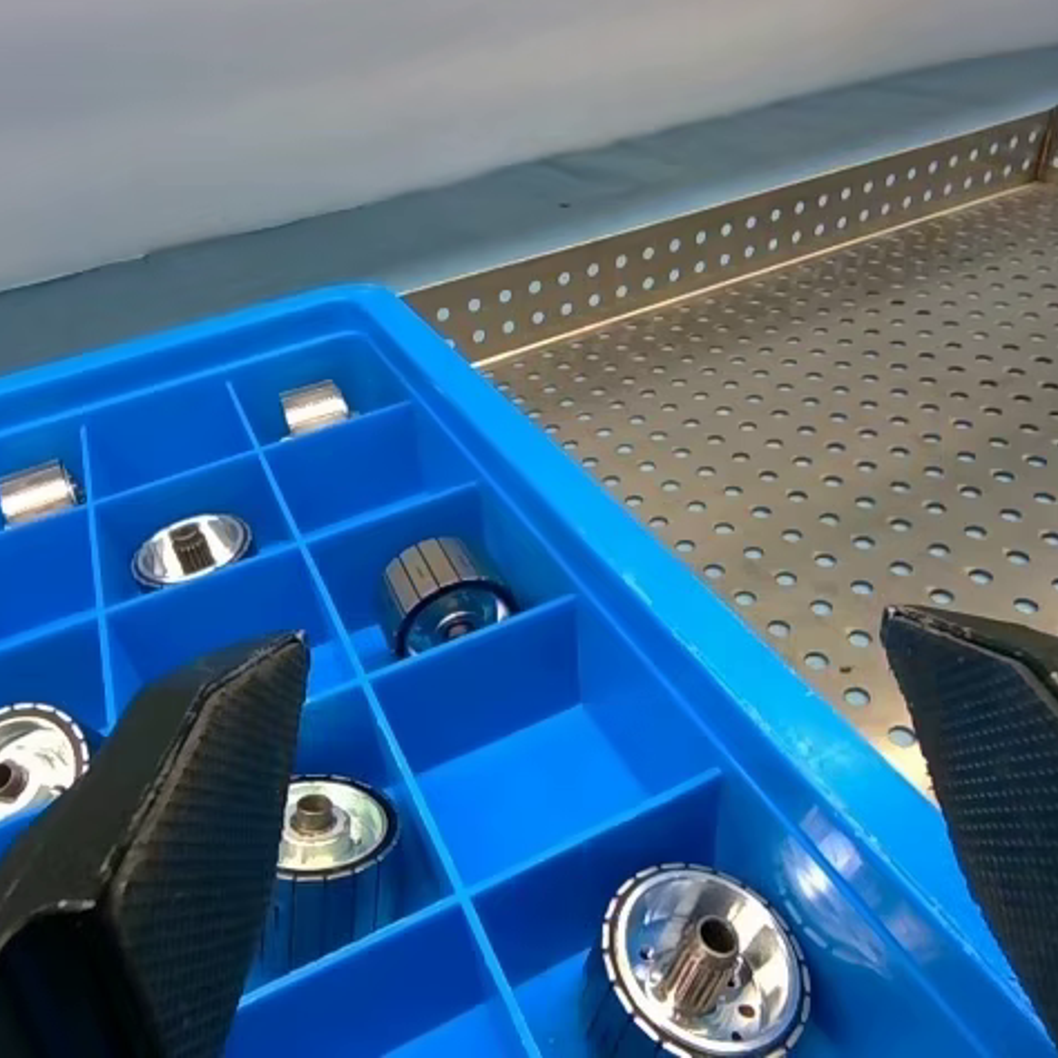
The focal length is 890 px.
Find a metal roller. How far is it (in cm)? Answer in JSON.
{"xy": [697, 974], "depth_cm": 14.2}
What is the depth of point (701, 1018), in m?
0.14
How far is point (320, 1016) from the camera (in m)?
0.15
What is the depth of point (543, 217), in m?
0.54
